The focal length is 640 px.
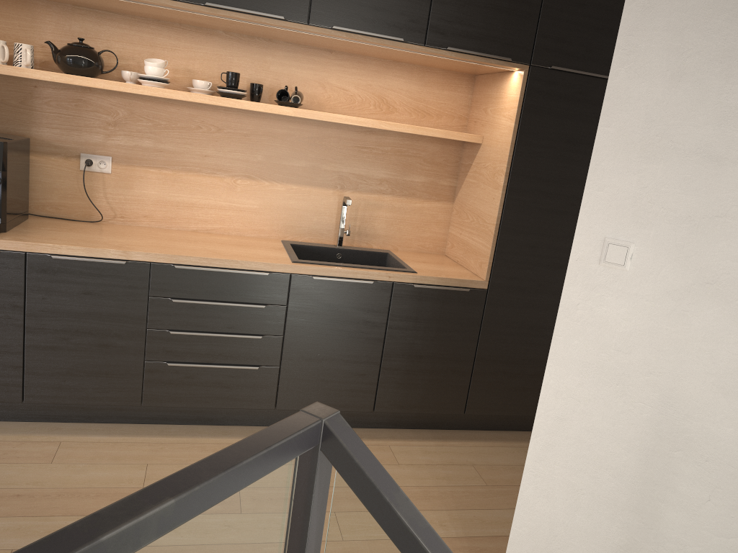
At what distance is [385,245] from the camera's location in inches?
145

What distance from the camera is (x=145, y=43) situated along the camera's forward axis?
312cm

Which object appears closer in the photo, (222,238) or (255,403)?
(255,403)

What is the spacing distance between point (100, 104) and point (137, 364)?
1.30 meters

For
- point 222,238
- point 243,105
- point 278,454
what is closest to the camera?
point 278,454

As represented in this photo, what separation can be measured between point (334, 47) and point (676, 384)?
2299mm

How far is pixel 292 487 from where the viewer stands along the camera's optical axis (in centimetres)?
114

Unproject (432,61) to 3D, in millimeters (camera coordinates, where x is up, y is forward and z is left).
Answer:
(1076, 3196, -315)

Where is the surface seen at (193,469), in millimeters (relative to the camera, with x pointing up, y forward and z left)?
(-278, 920, 253)

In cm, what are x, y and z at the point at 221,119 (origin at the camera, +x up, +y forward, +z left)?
(81, 329, 76)

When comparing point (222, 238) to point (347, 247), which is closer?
point (222, 238)

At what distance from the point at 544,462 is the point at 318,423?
108 cm

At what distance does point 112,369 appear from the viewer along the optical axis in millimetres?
2892

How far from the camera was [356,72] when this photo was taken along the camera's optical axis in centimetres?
339

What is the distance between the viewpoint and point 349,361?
124 inches

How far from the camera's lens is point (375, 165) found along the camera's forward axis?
11.6 ft

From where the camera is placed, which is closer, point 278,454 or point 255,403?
point 278,454

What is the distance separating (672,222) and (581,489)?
824 millimetres

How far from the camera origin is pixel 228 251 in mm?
3042

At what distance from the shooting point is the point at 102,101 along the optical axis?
3144mm

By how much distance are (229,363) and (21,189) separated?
4.14 ft

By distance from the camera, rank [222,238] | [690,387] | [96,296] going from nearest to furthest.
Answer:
[690,387] → [96,296] → [222,238]

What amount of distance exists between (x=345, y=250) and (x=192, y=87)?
1146mm
